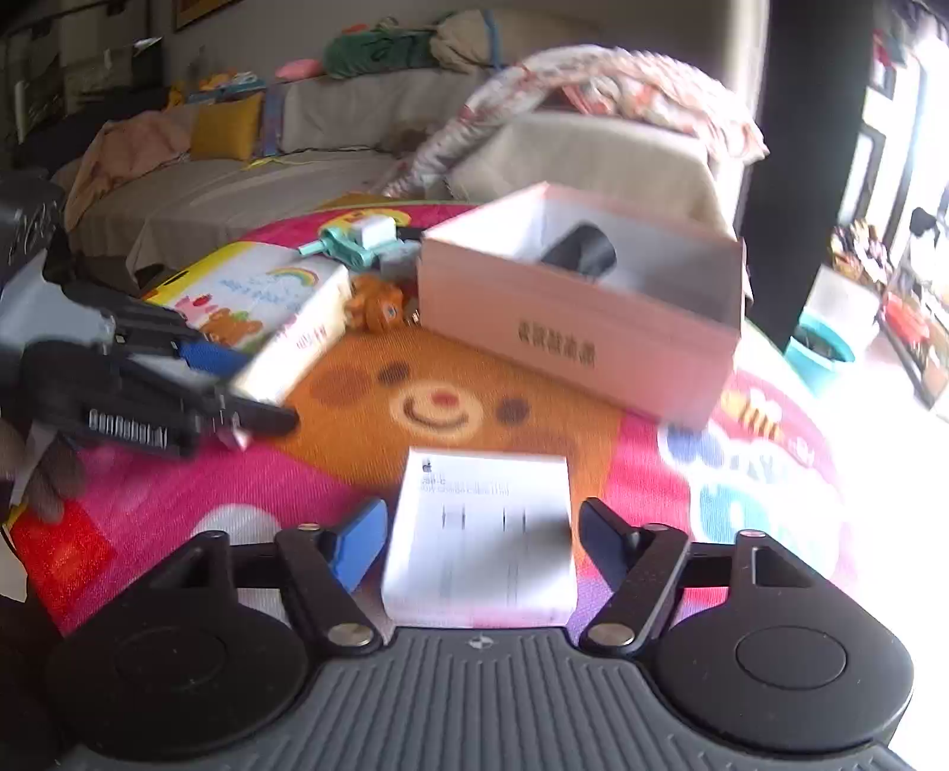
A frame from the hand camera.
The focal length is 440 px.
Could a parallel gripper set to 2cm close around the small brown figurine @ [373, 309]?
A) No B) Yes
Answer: A) No
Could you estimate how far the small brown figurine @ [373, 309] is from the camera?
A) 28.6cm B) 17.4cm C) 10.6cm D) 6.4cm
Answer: A) 28.6cm
